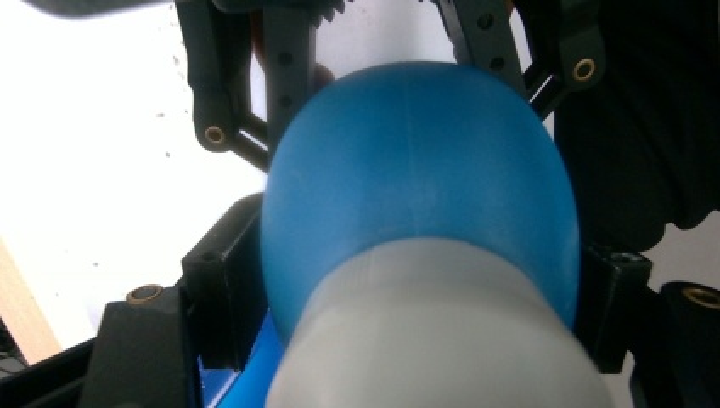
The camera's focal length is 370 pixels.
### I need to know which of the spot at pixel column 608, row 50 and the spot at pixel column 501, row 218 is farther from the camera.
the spot at pixel column 608, row 50

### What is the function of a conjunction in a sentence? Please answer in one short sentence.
A conjunction joins words, phrases or clauses together.

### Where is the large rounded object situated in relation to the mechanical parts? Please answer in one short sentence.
The rounded object is between the mechanical parts on its left and right sides.

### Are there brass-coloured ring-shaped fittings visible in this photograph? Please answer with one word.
Yes

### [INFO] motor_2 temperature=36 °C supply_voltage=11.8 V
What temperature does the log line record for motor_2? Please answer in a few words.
36 °C

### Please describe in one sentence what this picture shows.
The picture shows a close view of a smooth blue rounded object with a whitish section in front, surrounded by black gripper parts above a pale surface.

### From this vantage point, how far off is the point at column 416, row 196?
about 65 millimeters

